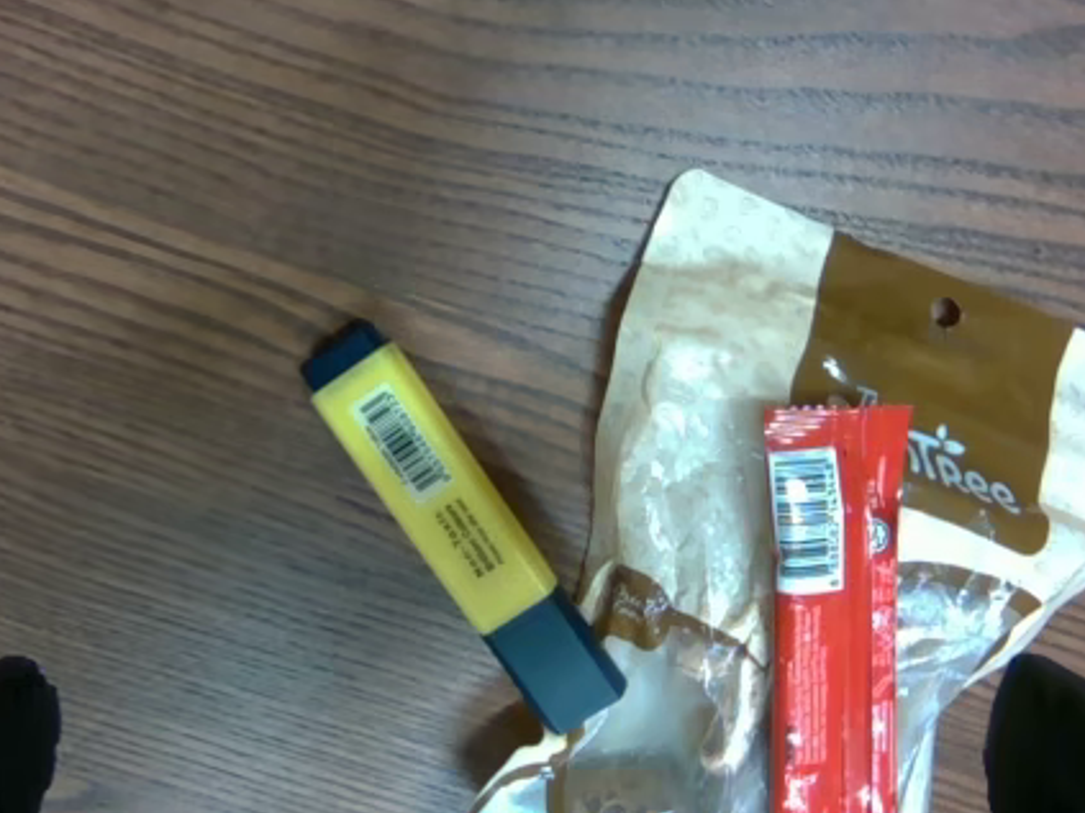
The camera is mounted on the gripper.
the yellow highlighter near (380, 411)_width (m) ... 0.024
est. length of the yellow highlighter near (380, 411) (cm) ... 11.6
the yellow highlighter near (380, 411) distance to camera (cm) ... 20.4
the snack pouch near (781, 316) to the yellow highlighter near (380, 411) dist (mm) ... 100
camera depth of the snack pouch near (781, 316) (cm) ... 20.2
